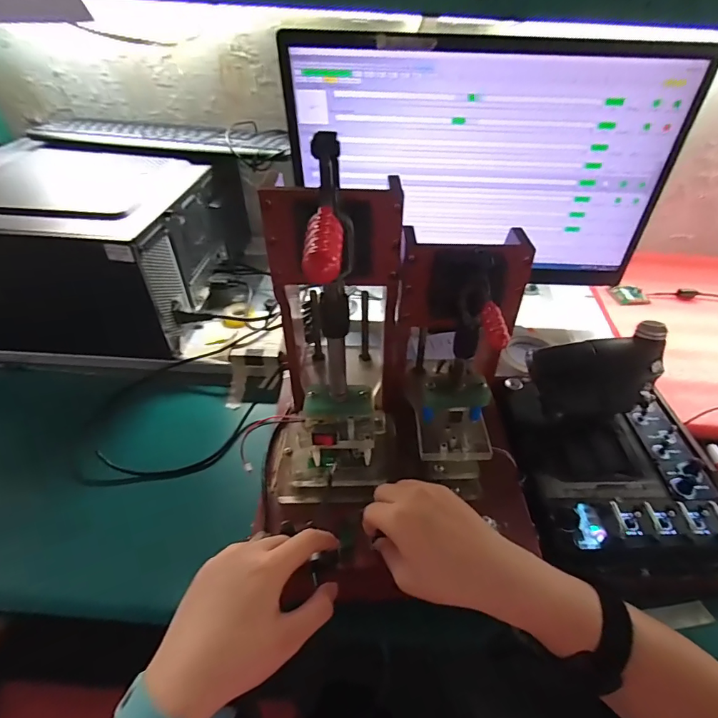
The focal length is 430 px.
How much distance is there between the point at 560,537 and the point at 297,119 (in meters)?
0.560

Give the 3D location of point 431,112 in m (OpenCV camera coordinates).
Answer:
(0.092, -0.299, 0.545)

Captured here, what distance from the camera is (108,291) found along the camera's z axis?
0.659 metres

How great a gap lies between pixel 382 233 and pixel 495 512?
0.268 metres

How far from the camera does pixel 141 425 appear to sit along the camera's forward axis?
572mm

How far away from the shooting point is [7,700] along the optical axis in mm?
536

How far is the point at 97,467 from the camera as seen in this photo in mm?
511

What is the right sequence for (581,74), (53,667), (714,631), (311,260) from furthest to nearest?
(53,667) → (581,74) → (714,631) → (311,260)

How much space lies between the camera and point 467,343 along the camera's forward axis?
0.352 meters

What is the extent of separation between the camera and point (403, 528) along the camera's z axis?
0.291 m

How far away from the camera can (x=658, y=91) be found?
492 millimetres

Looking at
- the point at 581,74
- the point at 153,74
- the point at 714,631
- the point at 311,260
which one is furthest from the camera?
the point at 153,74

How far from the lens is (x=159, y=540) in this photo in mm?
632

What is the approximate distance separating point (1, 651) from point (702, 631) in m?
0.824

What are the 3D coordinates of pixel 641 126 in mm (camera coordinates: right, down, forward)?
(345, -279, 518)

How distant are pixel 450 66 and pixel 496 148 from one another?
4.51 inches

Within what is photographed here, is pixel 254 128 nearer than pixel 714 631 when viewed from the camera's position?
No

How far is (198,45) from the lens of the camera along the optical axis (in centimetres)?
77.1

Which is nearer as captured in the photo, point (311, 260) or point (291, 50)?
point (311, 260)

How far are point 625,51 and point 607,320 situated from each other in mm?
369

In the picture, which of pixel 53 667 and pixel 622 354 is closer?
pixel 622 354

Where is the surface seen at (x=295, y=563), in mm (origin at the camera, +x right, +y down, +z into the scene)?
(-42, 143, 295)

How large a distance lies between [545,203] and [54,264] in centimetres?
67.0
